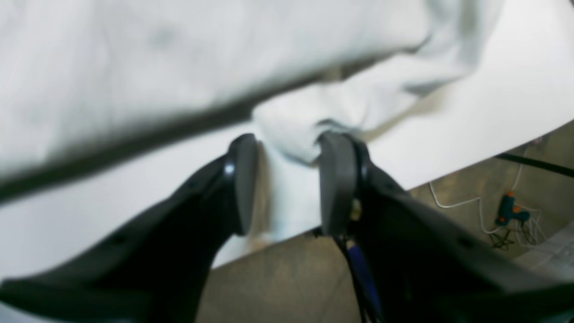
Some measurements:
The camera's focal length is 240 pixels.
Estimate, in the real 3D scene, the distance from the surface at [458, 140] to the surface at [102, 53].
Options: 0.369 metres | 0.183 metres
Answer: 0.183 metres
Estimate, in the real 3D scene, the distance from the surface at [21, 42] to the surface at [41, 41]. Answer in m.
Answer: 0.007 metres
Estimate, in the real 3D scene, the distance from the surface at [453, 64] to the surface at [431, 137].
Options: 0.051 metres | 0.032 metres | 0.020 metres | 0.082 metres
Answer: 0.051 metres
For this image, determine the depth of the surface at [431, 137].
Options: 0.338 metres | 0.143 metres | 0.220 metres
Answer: 0.143 metres
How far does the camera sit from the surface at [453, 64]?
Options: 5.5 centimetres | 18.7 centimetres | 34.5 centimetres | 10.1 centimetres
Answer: 10.1 centimetres
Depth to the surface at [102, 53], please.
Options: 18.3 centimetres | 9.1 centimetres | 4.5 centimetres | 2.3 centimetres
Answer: 9.1 centimetres
